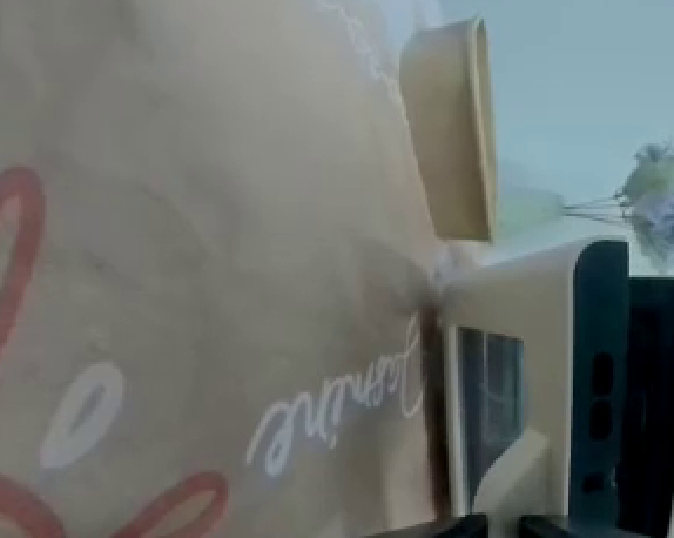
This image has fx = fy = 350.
How far is it from point (268, 69) over to point (503, 15)? Measure in inches. Answer: 29 inches or so.
How far is it from point (423, 226) over to point (644, 76)? Measure in inches. Answer: 24 inches or so.
How far is it from point (332, 151) over to point (550, 50)? Measure in inches. Answer: 26 inches or so.
please estimate depth for point (351, 273)
Measure in inches. Answer: The depth is 6 inches.
What distance separates point (423, 226) from the camera? Measure in inches. Answer: That's 10 inches.
What's the distance to point (550, 50) from the camera position? Measure in inches. Answer: About 22 inches.
Camera distance of point (644, 76)? Measure in inches. Answer: About 18 inches.
